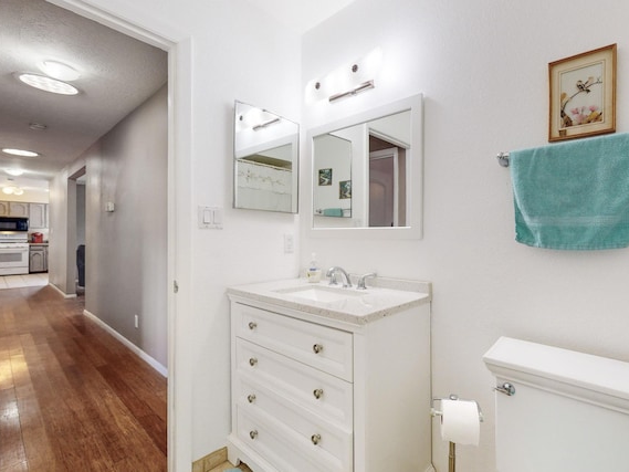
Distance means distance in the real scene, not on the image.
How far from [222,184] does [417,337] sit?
1.20m

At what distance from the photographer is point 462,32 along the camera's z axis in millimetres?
1426

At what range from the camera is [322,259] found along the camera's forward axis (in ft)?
6.70

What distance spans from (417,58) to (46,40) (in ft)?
7.54

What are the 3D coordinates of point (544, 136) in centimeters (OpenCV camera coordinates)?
(86, -37, 120)

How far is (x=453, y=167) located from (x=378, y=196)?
1.40ft

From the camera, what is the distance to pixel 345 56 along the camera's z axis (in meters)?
1.91

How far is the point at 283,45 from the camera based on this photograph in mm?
2064

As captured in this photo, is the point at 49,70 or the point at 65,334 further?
the point at 65,334

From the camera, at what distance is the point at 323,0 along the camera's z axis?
186cm

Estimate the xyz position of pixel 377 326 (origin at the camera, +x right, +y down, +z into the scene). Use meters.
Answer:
(0.23, 0.33, 1.19)

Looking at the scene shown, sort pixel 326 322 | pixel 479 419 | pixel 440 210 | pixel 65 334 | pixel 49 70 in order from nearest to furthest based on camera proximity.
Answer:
pixel 479 419 < pixel 326 322 < pixel 440 210 < pixel 49 70 < pixel 65 334

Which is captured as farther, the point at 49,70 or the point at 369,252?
the point at 49,70

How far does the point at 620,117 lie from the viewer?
3.42 feet

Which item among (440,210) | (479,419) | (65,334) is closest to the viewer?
(479,419)

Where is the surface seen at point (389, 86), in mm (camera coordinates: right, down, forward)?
(389, -767, 1690)

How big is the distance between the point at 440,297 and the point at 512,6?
123 centimetres

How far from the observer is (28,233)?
10063 mm

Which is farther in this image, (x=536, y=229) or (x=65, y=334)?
(x=65, y=334)

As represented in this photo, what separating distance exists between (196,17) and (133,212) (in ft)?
7.03

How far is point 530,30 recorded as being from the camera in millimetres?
1240

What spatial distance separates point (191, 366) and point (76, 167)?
5186 millimetres

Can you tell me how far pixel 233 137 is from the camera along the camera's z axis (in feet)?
5.80
